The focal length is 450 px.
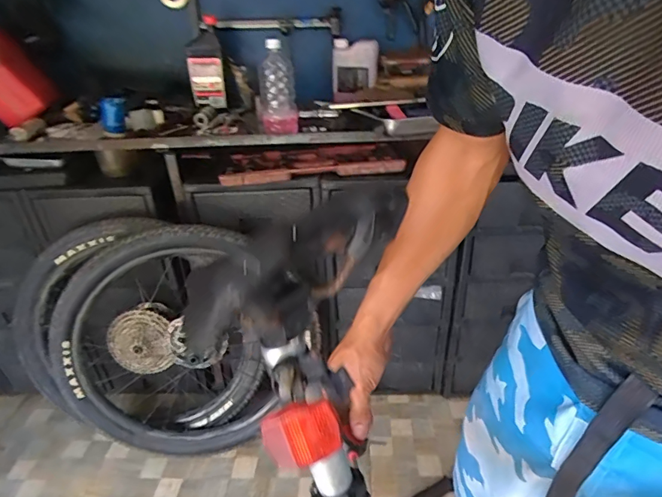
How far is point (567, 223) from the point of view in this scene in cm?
28.9

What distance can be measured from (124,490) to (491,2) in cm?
143.4

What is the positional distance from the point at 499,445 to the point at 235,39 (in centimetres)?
119.2

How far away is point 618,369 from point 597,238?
0.547 ft

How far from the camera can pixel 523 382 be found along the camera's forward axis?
527 millimetres

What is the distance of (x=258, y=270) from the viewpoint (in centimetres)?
20.3

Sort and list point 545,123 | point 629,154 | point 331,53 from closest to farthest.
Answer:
point 629,154 < point 545,123 < point 331,53

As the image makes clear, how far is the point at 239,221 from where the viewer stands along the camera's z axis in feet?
3.82

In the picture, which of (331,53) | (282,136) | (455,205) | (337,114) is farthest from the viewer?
(331,53)

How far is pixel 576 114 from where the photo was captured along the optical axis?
0.752 ft

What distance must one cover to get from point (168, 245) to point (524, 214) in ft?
3.03

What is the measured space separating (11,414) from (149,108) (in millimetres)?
1120

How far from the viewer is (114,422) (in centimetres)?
122.7

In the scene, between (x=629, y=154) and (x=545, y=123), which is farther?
(x=545, y=123)

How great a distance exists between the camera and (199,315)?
127.1 cm

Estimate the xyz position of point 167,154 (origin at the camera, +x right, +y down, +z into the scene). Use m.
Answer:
(-0.402, -0.231, 1.120)

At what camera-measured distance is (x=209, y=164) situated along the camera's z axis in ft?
4.02

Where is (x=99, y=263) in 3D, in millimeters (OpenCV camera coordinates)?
(-556, 36, 1083)

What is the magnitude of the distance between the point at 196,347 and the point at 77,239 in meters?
0.42

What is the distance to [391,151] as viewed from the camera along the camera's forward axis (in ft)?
4.04

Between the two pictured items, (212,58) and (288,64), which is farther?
(212,58)

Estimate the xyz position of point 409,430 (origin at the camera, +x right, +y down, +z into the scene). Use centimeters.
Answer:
(23.7, 55.0, 132.7)

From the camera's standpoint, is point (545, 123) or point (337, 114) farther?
point (337, 114)
